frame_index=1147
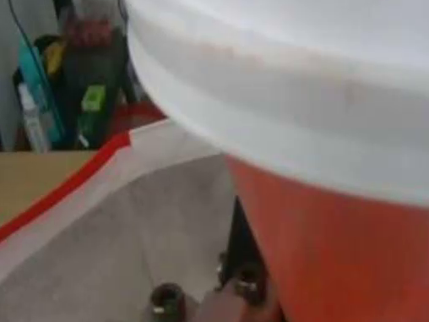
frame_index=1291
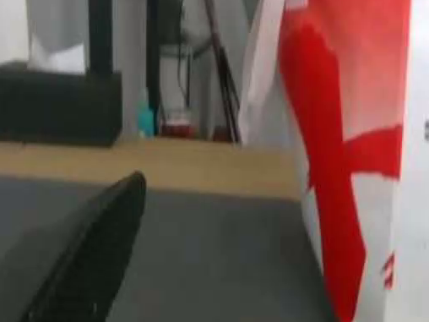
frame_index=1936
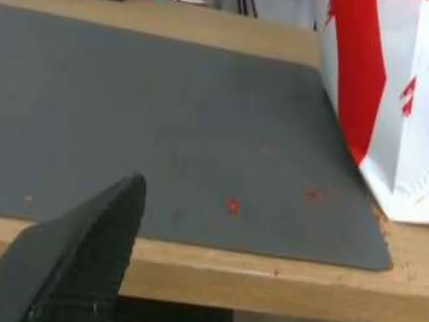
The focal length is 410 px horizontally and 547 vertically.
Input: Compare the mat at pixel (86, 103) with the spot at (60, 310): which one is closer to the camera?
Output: the spot at (60, 310)
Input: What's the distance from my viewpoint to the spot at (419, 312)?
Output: 239mm
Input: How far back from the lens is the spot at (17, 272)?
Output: 84mm
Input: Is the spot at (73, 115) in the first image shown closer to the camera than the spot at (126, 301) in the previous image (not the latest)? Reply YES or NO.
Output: NO
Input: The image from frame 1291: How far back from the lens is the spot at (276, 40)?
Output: 333mm
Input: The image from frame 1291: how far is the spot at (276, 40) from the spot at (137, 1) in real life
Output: 1137mm
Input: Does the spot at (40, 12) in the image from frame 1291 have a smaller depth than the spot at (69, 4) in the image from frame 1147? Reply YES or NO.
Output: YES
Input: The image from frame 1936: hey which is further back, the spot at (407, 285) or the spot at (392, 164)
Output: the spot at (392, 164)
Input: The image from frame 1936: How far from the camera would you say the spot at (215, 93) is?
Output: 472mm
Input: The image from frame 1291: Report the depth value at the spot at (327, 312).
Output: 380mm
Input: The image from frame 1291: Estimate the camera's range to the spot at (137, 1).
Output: 1390mm
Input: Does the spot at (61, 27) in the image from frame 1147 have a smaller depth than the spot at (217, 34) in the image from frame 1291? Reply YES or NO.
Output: YES
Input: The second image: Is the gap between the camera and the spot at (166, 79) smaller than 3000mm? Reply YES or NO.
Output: YES
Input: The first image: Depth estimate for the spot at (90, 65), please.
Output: 1190mm
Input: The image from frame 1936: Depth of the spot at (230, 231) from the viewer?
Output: 271mm
